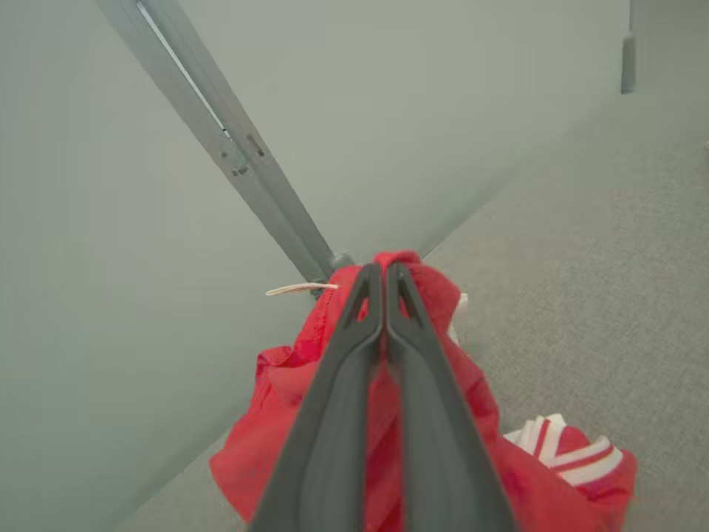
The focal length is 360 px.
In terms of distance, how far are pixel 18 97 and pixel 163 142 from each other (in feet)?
0.439

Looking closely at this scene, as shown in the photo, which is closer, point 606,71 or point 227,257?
point 227,257

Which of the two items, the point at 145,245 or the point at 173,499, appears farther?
the point at 145,245

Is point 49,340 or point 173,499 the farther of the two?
point 49,340

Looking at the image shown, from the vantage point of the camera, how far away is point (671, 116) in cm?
39.3

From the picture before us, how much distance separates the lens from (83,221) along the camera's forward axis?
0.412m

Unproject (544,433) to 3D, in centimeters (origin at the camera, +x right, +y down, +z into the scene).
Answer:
(10.6, 9.4, 19.8)

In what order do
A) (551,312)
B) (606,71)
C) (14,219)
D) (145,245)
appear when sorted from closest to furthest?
(551,312), (14,219), (145,245), (606,71)

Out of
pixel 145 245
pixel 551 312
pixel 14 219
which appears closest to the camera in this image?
pixel 551 312

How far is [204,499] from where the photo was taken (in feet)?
0.962

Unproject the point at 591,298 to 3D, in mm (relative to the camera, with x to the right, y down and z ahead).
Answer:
(182, 26, 269)

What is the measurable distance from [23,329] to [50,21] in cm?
32.3

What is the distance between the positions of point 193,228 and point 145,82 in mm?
175

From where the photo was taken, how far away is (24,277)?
0.398 meters

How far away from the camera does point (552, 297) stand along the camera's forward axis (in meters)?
0.282

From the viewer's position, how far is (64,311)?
42.6 cm

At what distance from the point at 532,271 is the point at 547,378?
104 mm

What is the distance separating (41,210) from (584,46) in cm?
104.1

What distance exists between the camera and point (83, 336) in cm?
44.4

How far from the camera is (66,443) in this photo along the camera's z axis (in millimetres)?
468

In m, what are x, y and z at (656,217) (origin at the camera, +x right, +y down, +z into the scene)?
(0.267, -0.043, 0.301)

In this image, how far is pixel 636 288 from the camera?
0.866 ft

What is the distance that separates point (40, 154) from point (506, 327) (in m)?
0.478
